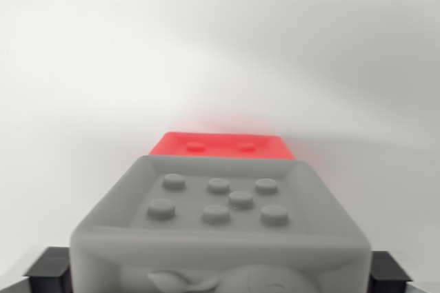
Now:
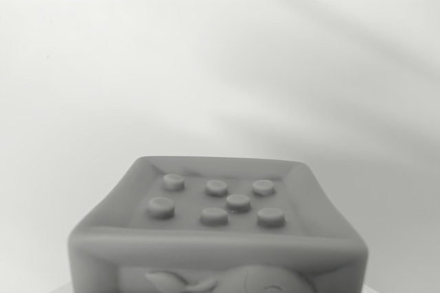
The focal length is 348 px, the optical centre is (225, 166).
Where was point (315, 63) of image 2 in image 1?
out of view
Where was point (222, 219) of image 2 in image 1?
moved
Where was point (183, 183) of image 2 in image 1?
moved
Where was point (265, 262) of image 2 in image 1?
moved
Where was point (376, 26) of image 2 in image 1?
out of view
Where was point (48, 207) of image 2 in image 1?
out of view
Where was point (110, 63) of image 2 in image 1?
out of view
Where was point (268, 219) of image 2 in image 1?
moved
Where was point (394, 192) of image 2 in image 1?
out of view
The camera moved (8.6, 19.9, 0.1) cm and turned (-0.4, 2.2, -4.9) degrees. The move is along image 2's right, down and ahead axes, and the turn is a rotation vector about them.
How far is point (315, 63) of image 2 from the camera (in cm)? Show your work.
In image 1: out of view, so can't triangulate
Depth by eye ≈ 20.9 cm
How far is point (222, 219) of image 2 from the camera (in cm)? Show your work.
In image 1: it moved, so can't triangulate
Depth by eye ≈ 7.6 cm
